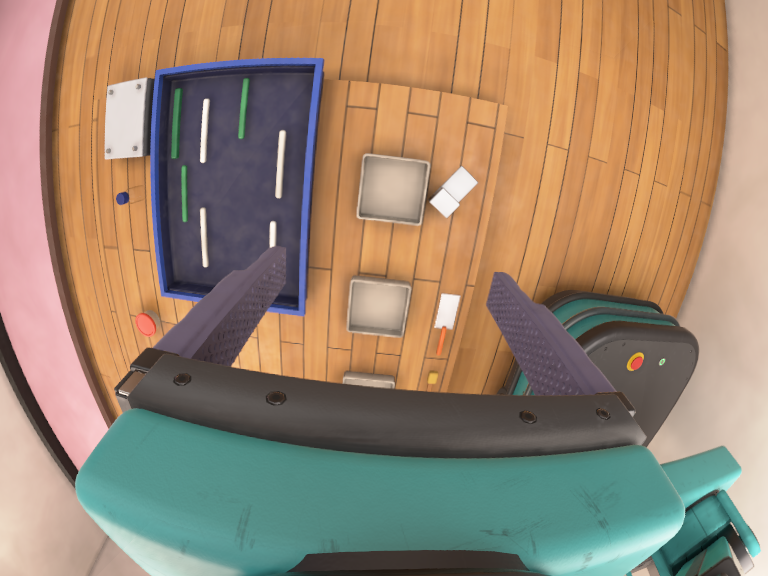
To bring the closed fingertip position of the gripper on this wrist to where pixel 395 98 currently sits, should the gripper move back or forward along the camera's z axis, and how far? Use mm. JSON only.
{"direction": "forward", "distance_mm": 384}

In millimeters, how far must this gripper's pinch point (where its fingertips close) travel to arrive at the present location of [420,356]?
647

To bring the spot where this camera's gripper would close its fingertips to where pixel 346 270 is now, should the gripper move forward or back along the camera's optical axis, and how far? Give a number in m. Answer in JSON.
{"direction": "forward", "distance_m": 0.528}

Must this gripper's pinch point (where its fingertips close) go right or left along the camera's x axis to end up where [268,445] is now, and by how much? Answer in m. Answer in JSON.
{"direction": "left", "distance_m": 0.025}

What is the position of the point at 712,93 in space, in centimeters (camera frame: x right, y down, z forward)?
(99.1, -58.7, 55.6)

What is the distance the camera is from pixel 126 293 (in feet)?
2.51

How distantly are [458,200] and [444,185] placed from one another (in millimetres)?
43

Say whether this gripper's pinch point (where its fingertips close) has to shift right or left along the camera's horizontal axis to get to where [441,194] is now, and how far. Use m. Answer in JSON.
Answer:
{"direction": "right", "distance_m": 0.109}

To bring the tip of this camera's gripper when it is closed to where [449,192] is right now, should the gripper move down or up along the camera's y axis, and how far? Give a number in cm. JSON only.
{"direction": "up", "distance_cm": 18.7}

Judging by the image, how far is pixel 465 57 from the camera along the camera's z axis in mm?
601

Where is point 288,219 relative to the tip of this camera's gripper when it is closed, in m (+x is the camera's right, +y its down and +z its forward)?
(-0.203, -0.136, 0.475)

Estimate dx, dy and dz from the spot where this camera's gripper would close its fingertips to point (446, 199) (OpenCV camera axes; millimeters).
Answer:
(120, -167, 439)

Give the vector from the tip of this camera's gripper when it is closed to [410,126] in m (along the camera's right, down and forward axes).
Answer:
(0.048, -0.309, 0.406)

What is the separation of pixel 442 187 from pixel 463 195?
0.05 metres

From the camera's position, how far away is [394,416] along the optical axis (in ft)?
0.23

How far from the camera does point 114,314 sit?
79.2cm

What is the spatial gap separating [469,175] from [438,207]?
0.311 feet

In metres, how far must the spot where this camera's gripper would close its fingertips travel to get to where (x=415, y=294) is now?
0.55

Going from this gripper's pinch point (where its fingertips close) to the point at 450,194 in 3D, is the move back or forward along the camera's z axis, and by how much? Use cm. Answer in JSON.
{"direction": "forward", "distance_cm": 43.7}

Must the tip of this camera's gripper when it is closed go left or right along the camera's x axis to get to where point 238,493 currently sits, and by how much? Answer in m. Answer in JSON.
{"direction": "left", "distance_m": 0.027}
